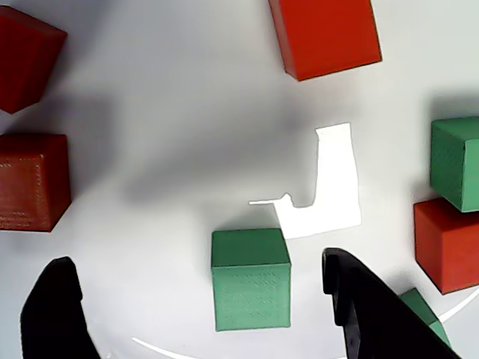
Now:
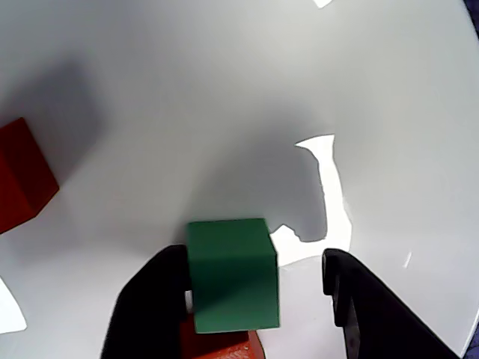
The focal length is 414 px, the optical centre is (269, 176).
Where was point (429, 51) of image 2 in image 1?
out of view
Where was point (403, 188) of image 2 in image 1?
out of view
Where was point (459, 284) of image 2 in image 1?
out of view
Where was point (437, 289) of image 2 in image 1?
out of view
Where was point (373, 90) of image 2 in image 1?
out of view
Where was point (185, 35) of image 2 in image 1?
out of view
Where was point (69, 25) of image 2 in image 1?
out of view
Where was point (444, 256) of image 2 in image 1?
out of view
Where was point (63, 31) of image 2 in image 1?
out of view
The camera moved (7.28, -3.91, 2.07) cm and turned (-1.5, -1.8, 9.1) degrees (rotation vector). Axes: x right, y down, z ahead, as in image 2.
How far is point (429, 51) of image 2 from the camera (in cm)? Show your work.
Match in image 1: out of view, so can't triangulate
Estimated depth: about 10.6 cm
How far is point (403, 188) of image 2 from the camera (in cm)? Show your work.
Match in image 1: out of view, so can't triangulate
Estimated depth: about 11.6 cm
